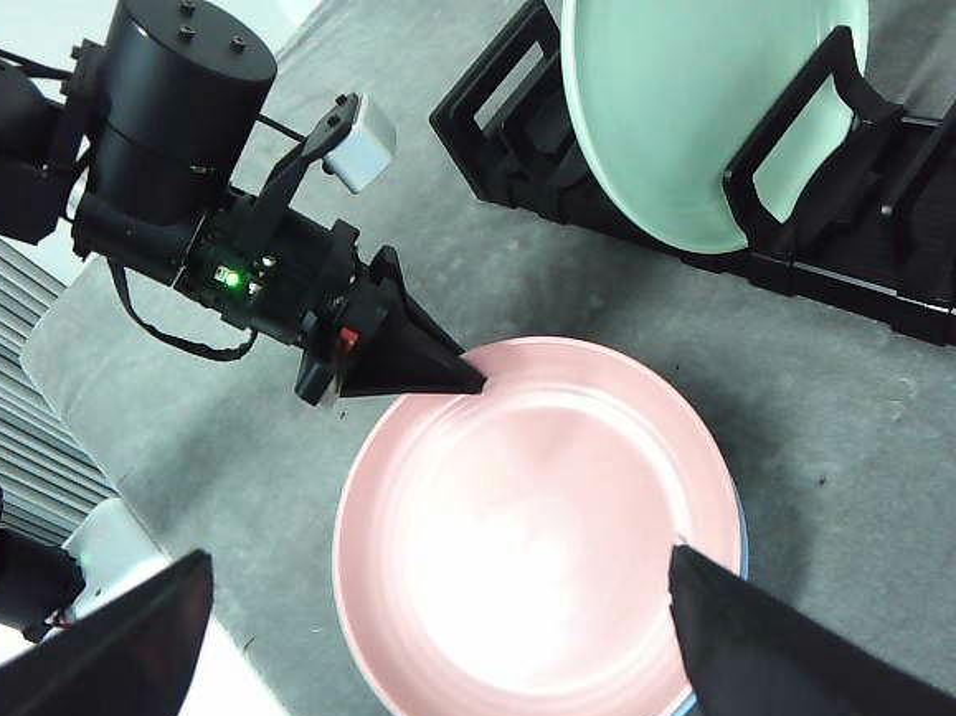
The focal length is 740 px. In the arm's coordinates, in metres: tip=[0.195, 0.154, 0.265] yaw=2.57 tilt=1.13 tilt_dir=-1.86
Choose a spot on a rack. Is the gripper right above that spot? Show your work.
Rack: pixel (826, 264)
Spot straight below the gripper: below the picture
Gap right in the picture ~ 0.097 m
Gap up in the picture ~ 0.228 m
Picture right, in the arm's axes = (cos(yaw), sin(yaw)) = (cos(2.57), sin(2.57)) = (-0.841, 0.541)
Picture up, in the arm's axes = (-sin(yaw), cos(yaw)) = (-0.541, -0.841)
Move = gap right * picture right + gap up * picture up = 0.097 * (-0.841, 0.541) + 0.228 * (-0.541, -0.841) = (-0.205, -0.139) m
Goal = tip + move = (0.195, 0.154) + (-0.205, -0.139) = (-0.010, 0.015) m
Distance to move = sqrt((-0.205)**2 + (-0.139)**2) = 0.248 m
Lined up (within 0.02 m)? 0.248 >= 0.02, so no
